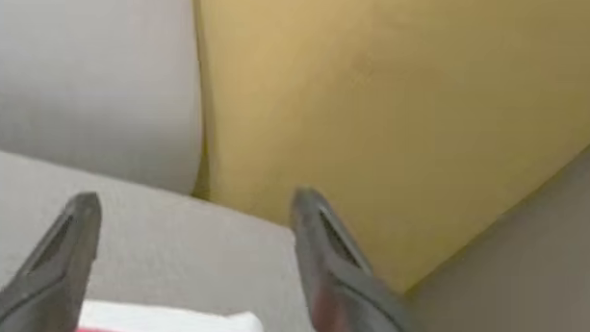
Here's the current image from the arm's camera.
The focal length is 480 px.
| estimated depth of the spot at x=57, y=61 (inches) | 16.5 |
| estimated depth of the yellow backrest at x=391, y=25 (inches) | 16.1 |
| estimated depth of the spot at x=99, y=61 (inches) | 17.8 |
| estimated depth of the spot at x=490, y=191 (inches) | 21.3 |
